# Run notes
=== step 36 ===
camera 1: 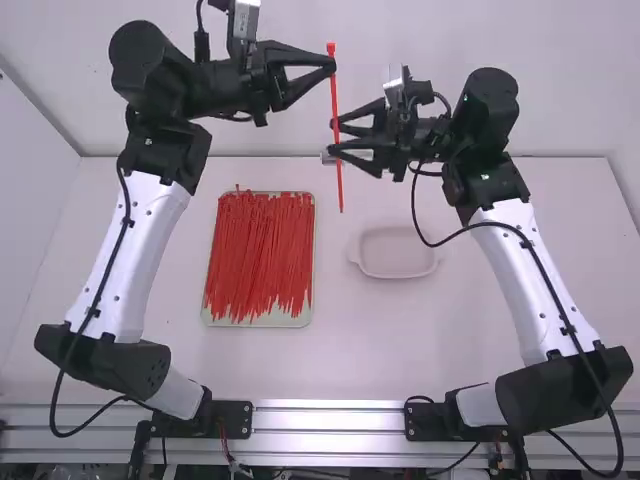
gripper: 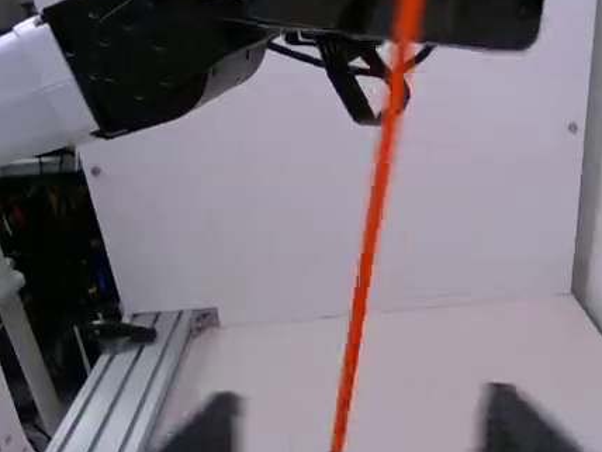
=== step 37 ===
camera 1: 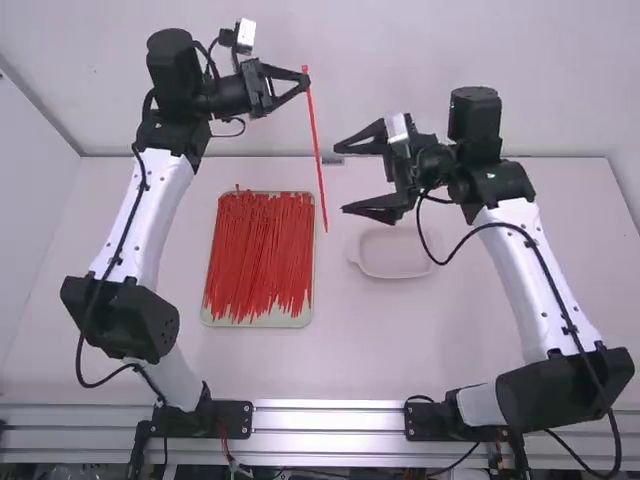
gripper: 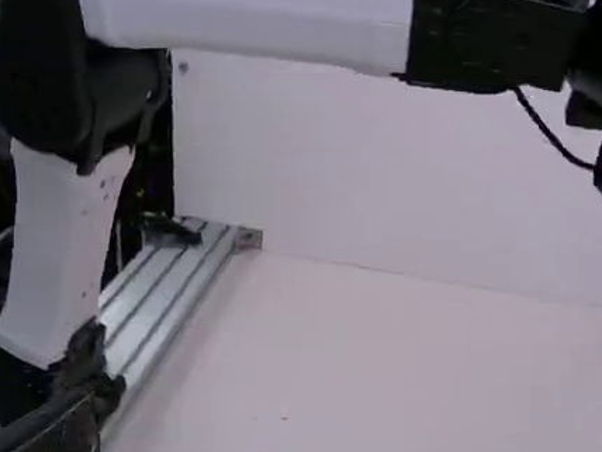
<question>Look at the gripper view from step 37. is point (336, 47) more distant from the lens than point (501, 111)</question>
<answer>No</answer>
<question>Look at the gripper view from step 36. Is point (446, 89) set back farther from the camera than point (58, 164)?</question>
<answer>No</answer>
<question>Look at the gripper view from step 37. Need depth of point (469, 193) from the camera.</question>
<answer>Point (469, 193) sits about 853 mm away.</answer>
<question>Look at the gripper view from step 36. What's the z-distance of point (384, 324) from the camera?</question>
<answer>Estimated at 924 mm.</answer>
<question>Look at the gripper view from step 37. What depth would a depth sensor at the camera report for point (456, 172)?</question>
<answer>Around 843 mm.</answer>
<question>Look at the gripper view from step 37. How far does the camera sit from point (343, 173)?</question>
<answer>882 mm.</answer>
